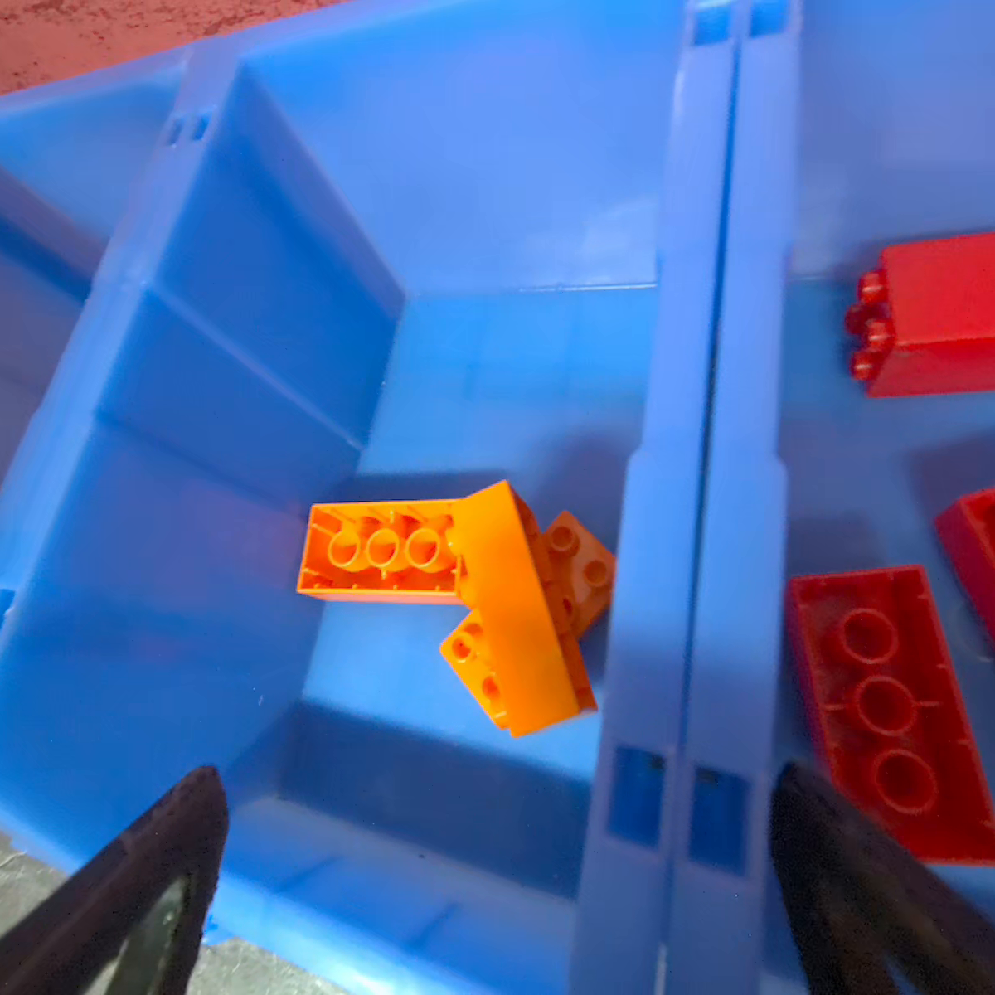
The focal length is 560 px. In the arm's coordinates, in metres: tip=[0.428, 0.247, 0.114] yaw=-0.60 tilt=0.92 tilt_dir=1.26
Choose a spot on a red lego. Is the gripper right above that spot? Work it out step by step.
Red lego: at (883, 699)
Going straight down, the gripper lands at: (585, 773)
Error right in the picture ≈ 0.081 m
Error up in the picture ≈ 0.018 m
Picture right, in the arm's axes = (cos(yaw), sin(yaw)) = (cos(-0.60), sin(-0.60)) = (0.825, -0.565)
Picture up, in the arm's axes = (-sin(yaw), cos(yaw)) = (0.565, 0.825)
Move = error right × picture right + error up × picture up = 0.081 × (0.825, -0.565) + 0.018 × (0.565, 0.825) = (0.077, -0.031) m
New position = tip + move = (0.428, 0.247) + (0.077, -0.031) = (0.505, 0.216) m
Distance to move = √(0.077² + (-0.031)²) = 0.083 m
Lined up (within 0.02 m)? 0.083 ≥ 0.02, so no
